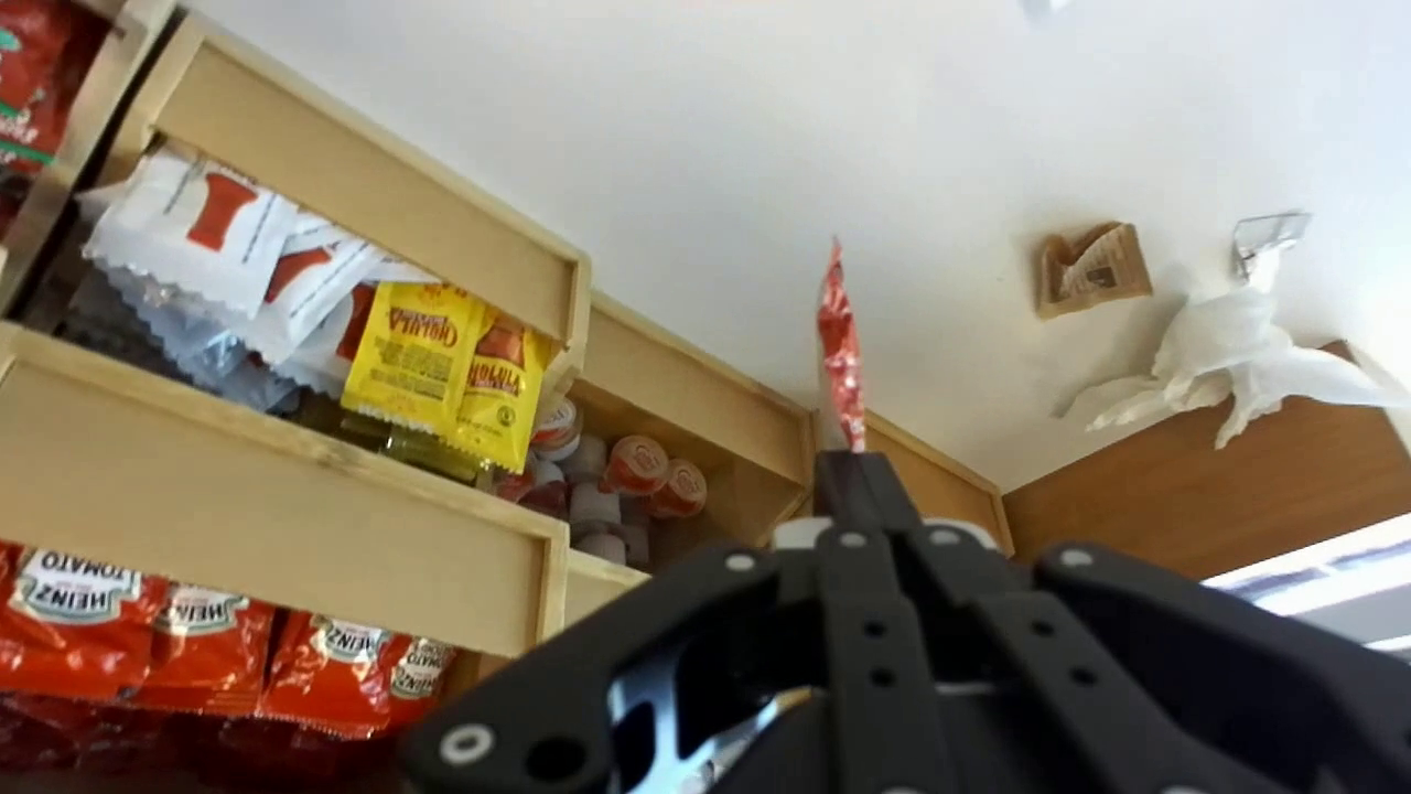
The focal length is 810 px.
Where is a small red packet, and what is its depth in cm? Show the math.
Pixel: (81, 608)
Edges: (68, 696), (84, 559)
Size in pixels = √((84 - 68)² + (696 - 559)²) = 138 px
Physical size ≈ 3.1 cm
Depth = focal length × physical size / size in pixels = 810 × 3.1 / 138 = 18.2 cm
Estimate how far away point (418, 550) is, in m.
0.241
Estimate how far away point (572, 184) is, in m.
0.316
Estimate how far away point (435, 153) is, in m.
0.304
